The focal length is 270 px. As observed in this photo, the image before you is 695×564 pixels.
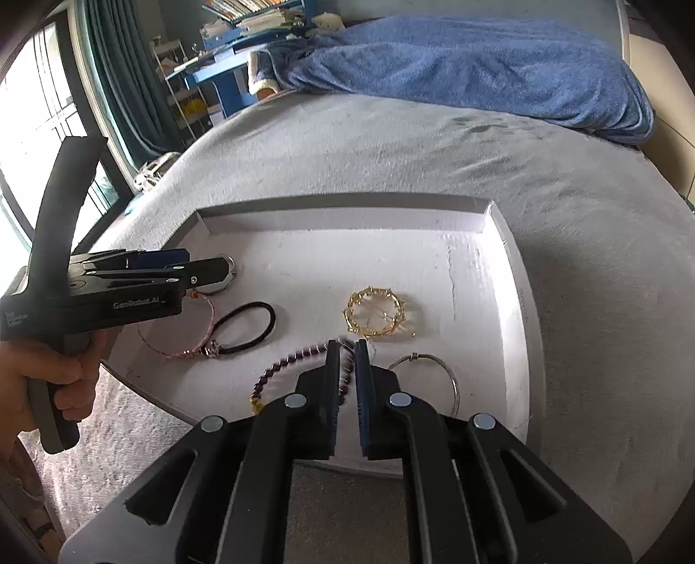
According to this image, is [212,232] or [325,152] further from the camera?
[325,152]

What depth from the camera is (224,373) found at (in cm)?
16.3

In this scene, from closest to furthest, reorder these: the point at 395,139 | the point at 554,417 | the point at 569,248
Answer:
the point at 554,417
the point at 569,248
the point at 395,139

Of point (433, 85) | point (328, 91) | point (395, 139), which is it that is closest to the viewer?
point (395, 139)

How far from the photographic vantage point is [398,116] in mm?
463

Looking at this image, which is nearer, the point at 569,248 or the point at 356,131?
the point at 569,248

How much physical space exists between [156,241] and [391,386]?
13.87 inches

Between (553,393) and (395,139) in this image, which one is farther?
(395,139)

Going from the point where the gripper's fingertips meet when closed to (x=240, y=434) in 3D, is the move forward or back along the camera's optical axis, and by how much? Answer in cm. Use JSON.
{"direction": "back", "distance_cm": 6.2}

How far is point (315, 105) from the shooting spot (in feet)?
2.05

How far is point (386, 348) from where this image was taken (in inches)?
6.22

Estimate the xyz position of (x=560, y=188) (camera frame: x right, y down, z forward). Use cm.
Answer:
(28.8, -12.8, 25.1)

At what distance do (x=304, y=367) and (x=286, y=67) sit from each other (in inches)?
38.29

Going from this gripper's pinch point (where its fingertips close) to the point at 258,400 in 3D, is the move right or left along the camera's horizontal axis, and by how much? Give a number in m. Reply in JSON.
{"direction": "left", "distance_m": 0.053}

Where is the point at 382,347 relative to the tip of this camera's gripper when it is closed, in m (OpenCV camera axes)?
(0.022, 0.002, 0.030)

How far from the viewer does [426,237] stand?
21.2 cm

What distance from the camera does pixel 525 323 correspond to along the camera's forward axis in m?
0.12

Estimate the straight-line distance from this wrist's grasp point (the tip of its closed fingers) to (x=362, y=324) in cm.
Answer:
4.3

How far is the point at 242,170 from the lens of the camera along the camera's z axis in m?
0.39

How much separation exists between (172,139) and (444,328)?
216.7cm

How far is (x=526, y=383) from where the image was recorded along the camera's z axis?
0.11m

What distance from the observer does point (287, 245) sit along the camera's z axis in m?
0.23

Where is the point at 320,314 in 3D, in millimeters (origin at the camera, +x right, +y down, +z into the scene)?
(-16, 20, 183)

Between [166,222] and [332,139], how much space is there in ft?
0.98

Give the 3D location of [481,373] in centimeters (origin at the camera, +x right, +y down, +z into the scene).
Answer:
(8.0, 5.2, 13.6)

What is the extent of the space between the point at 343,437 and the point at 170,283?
125 mm

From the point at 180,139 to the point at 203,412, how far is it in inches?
84.29
